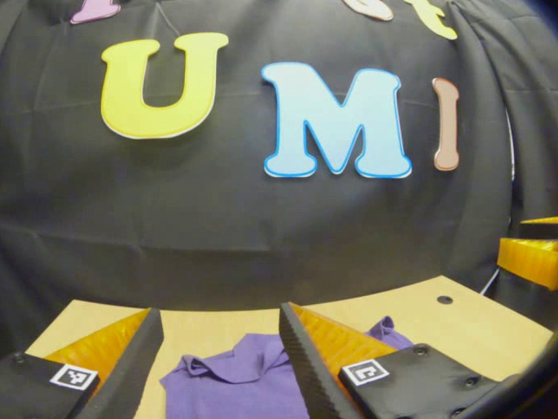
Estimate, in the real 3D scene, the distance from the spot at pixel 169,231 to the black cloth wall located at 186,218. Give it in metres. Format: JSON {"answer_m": 0.053}
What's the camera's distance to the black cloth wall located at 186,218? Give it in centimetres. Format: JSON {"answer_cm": 58.1}
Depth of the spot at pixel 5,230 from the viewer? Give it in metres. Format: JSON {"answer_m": 0.488}
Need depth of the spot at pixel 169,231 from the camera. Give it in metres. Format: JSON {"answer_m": 0.576}
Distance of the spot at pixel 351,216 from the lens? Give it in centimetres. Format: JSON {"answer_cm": 63.9}
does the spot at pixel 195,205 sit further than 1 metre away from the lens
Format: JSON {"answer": false}
